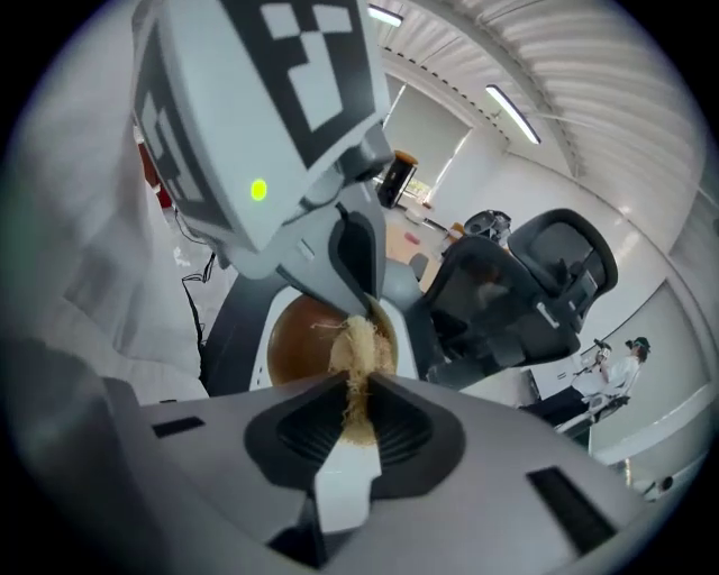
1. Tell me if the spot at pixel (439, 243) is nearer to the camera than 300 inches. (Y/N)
Y
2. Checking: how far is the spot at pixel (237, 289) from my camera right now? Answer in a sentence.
That's 11.1 inches.
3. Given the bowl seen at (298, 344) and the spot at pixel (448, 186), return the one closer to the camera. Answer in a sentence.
The bowl seen at (298, 344) sits closer.
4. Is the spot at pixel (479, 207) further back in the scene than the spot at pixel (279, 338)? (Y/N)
Y
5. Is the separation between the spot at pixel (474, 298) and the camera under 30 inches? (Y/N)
Y
